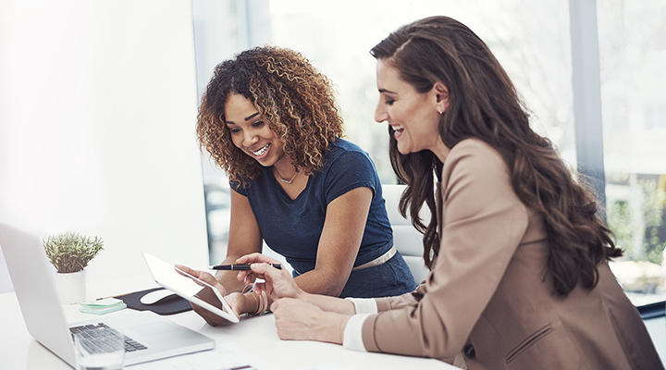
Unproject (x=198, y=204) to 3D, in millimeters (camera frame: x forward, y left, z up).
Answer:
(3875, 887, -131)

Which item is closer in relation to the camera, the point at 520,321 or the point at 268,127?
the point at 520,321

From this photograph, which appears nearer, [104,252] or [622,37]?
[622,37]

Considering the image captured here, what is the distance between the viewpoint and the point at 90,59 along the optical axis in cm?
334

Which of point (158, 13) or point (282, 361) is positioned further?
point (158, 13)

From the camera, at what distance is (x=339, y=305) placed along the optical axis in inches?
50.6

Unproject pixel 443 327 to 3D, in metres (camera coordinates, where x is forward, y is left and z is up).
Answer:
(0.98, -0.18, -0.24)

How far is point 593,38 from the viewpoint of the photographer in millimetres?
2607

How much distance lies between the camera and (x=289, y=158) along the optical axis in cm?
181

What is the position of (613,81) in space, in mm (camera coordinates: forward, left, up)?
(2590, -1236, 454)

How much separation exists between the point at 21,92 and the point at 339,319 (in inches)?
107

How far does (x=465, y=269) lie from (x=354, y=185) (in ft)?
2.43

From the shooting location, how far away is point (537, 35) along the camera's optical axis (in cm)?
274

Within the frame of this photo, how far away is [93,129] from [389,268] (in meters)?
2.28

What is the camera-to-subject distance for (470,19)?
2.89 metres

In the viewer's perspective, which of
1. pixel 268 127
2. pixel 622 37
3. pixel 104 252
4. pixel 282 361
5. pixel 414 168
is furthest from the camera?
pixel 104 252

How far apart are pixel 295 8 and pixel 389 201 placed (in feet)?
7.07

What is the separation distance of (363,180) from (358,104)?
6.06 feet

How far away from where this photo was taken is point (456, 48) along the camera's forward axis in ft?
3.65

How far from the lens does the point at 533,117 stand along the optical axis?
4.00 ft

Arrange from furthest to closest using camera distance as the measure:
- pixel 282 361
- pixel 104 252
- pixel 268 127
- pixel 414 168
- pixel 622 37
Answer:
pixel 104 252 > pixel 622 37 > pixel 268 127 > pixel 414 168 > pixel 282 361

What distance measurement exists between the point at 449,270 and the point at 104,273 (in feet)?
9.47

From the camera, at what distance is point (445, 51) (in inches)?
43.4
